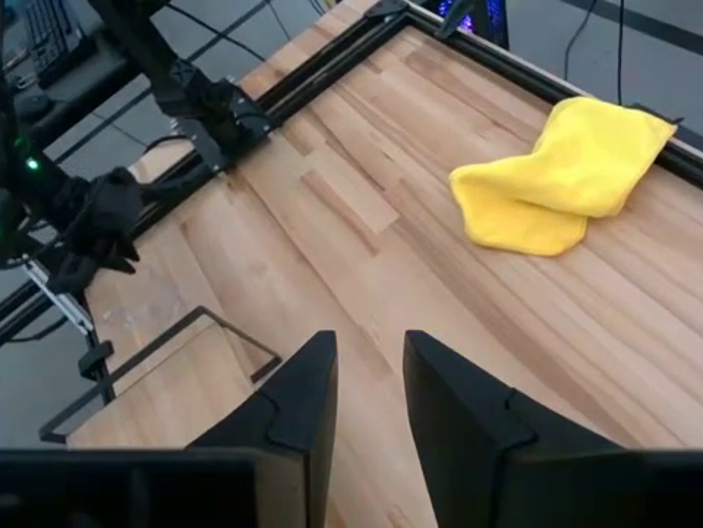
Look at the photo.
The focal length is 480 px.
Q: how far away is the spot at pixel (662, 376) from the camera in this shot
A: The spot at pixel (662, 376) is at a depth of 0.459 m.
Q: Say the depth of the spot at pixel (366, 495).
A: In this image, the depth of the spot at pixel (366, 495) is roughly 0.489 m.
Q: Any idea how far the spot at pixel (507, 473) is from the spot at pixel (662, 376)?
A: The spot at pixel (507, 473) and the spot at pixel (662, 376) sit about 0.491 m from each other.
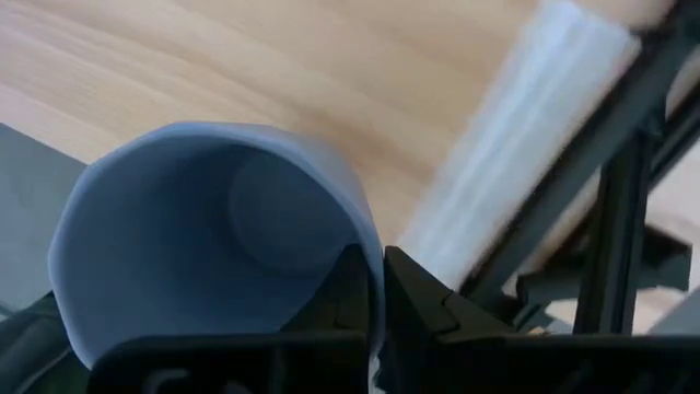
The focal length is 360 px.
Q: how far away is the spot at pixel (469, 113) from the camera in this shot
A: The spot at pixel (469, 113) is at a depth of 0.175 m.
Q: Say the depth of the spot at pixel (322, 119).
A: In this image, the depth of the spot at pixel (322, 119) is roughly 0.188 m.
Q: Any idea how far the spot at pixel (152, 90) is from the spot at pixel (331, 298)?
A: The spot at pixel (152, 90) and the spot at pixel (331, 298) sit about 0.191 m from each other.
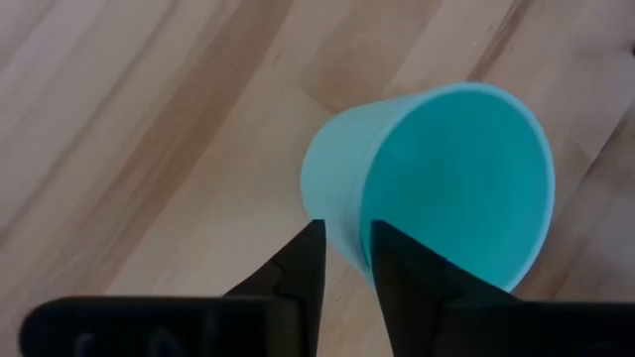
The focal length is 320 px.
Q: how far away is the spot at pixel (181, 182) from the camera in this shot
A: The spot at pixel (181, 182) is at a depth of 0.180 m.
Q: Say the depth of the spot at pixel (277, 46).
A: In this image, the depth of the spot at pixel (277, 46) is roughly 0.189 m.
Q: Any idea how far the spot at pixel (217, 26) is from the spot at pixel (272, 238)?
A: The spot at pixel (217, 26) and the spot at pixel (272, 238) sit about 0.127 m from each other.
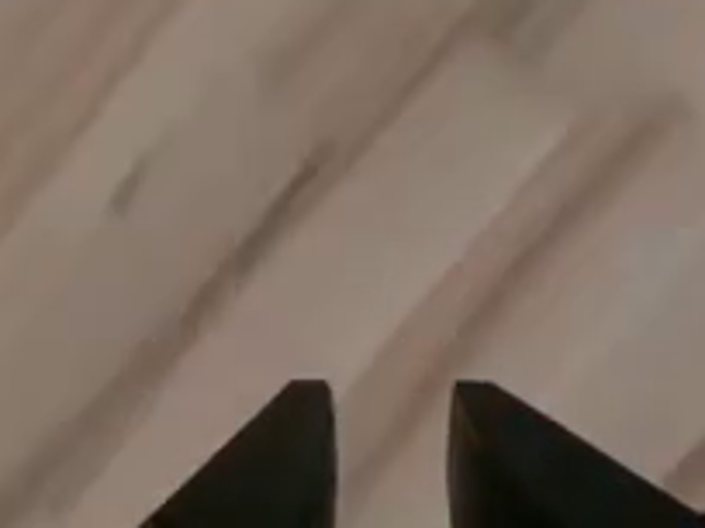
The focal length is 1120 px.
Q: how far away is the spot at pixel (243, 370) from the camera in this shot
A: The spot at pixel (243, 370) is at a depth of 0.355 m.
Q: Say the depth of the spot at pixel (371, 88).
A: In this image, the depth of the spot at pixel (371, 88) is roughly 0.339 m.
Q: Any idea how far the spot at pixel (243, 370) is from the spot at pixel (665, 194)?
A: The spot at pixel (243, 370) and the spot at pixel (665, 194) sit about 0.141 m from each other.
